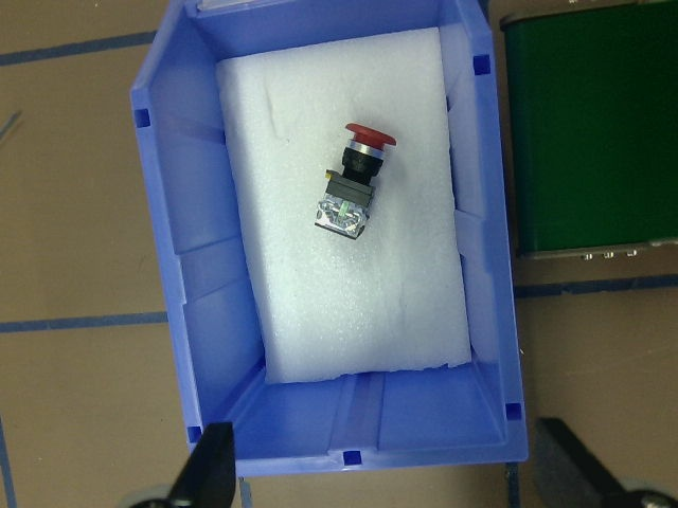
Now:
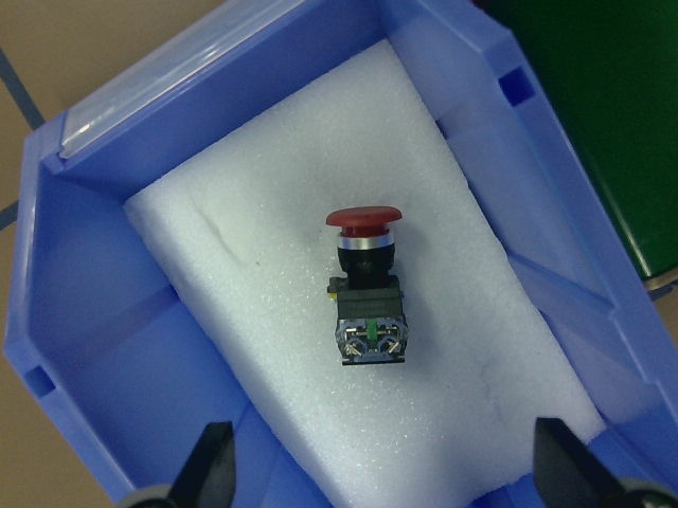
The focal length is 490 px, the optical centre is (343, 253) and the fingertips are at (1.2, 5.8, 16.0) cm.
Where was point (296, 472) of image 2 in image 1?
[248, 295]
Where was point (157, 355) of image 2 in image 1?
[201, 160]
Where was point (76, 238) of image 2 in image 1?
[185, 64]
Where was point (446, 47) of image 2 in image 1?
[459, 33]
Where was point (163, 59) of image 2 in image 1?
out of view
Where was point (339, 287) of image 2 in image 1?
[334, 173]
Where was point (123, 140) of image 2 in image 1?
[241, 15]
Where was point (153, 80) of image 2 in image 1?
out of view
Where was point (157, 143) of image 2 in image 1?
[259, 29]
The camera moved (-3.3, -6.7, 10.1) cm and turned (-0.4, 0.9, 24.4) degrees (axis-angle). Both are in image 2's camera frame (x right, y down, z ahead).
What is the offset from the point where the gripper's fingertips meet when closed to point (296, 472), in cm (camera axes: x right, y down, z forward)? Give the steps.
In image 1: (248, 295)
Lens distortion: small
Corrected for the turn = (248, 295) rotated by (0.4, -0.9, -24.4) degrees = (266, 329)
Disparity in y = 329 − 472 = -143 px
Pixels from centre = 329 − 253 = 76 px
Depth = (focal length × move down − pixels from centre × move ahead) / disparity = (490 × (-6.7) − 76 × 10.1) / (-143) = (-3283 − 767.6) / (-143) = -4050.6 / (-143) = 28.3 cm
Right of the camera = (x − centre x) × depth / focal length = (296 − 343) × 28.3 / 490 = -2.7 cm
Down from the camera = (y − centre y) × depth / focal length = (472 − 253) × 28.3 / 490 = 12.6 cm
From the fingertips = (right, down, depth) − fingertips = (-2.7, 12.6, 28.3) − (1.2, 5.8, 16.0) = (-3.9, 6.8, 12.3) cm
Would the fingertips close on that exact spot? no
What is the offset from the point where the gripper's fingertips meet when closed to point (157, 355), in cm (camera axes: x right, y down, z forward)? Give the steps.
In image 1: (201, 160)
Lens distortion: small
Corrected for the turn = (201, 160) rotated by (0.4, -0.9, -24.4) degrees = (166, 225)
Disparity in y = 225 − 355 = -130 px
Pixels from centre = 225 − 253 = -28 px
Depth = (focal length × move down − pixels from centre × move ahead) / disparity = (490 × (-6.7) − (-28) × 10.1) / (-130) = (-3283 − (-282.8)) / (-130) = -3000.2 / (-130) = 23.1 cm
Right of the camera = (x − centre x) × depth / focal length = (157 − 343) × 23.1 / 490 = -8.8 cm
Down from the camera = (y − centre y) × depth / focal length = (355 − 253) × 23.1 / 490 = 4.8 cm
From the fingertips = (right, down, depth) − fingertips = (-8.8, 4.8, 23.1) − (1.2, 5.8, 16.0) = (-10.0, -1.0, 7.1) cm
Would the fingertips close on that exact spot? no
